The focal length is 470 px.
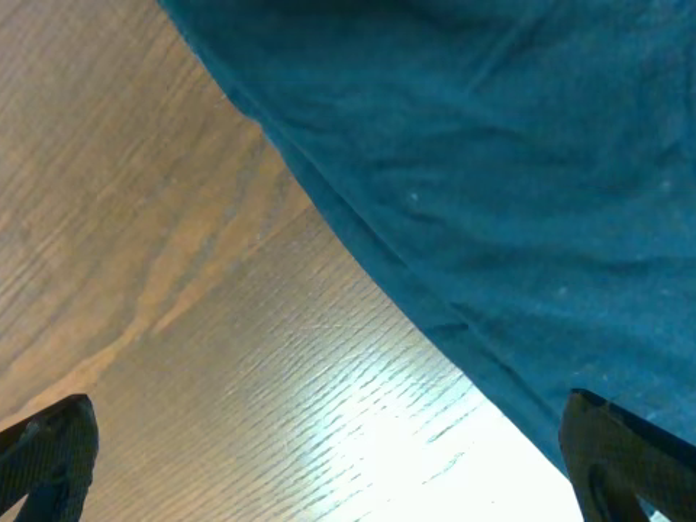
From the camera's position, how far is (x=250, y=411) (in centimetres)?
28.0

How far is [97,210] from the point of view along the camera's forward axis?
27.1cm

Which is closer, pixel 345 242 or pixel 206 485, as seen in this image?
pixel 345 242

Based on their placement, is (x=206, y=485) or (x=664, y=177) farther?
(x=206, y=485)

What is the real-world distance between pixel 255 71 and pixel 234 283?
115mm

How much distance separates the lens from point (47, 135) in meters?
0.27

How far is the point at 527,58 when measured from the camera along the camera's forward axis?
0.22 m

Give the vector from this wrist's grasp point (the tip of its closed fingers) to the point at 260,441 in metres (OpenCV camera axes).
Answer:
(-0.049, 0.075, 0.188)

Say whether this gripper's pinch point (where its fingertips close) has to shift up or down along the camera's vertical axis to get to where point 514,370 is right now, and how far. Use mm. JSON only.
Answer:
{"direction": "down", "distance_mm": 22}

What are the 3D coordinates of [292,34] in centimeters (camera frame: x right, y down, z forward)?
(-2.8, -11.4, 23.4)

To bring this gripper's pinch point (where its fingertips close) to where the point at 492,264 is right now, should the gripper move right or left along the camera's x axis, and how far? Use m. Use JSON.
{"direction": "right", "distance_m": 0.077}

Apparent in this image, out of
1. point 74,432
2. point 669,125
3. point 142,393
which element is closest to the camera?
point 74,432

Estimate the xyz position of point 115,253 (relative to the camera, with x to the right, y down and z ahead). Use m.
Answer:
(-0.140, -0.005, 0.275)

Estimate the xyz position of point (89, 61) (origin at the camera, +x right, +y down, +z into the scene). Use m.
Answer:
(-0.146, -0.112, 0.256)

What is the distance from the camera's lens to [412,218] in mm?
241

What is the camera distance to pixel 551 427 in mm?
250

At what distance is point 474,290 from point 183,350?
172mm

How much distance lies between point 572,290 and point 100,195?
0.864 feet

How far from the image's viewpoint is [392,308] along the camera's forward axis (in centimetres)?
25.6

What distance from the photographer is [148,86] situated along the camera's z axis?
253 mm

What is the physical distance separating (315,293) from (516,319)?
10.6cm

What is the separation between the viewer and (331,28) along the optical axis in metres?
0.23

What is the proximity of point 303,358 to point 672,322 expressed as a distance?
187 millimetres

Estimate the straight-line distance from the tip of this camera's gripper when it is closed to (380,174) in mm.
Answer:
166

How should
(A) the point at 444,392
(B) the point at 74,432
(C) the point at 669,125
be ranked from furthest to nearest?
(A) the point at 444,392, (C) the point at 669,125, (B) the point at 74,432

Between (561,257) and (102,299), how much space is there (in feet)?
0.86

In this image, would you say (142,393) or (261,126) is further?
(142,393)
